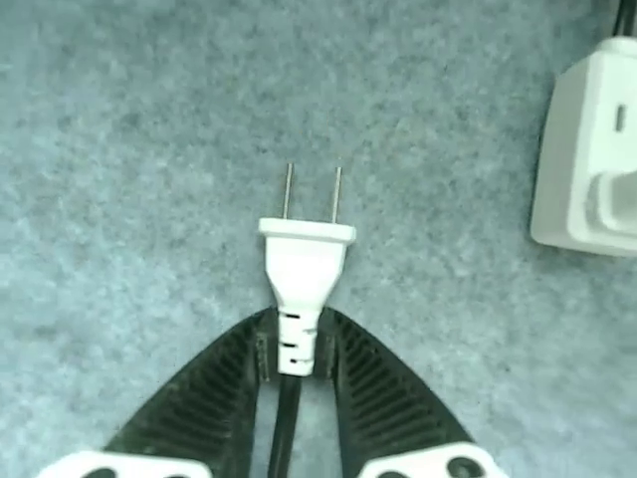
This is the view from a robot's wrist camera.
the plug at [303, 250] distance to camera: 10.8 cm
camera-to-socket block at [586, 149] distance: 10.5 cm
camera range to the surface at [465, 272]: 12.3 cm
the surface at [158, 381] depth: 11.9 cm
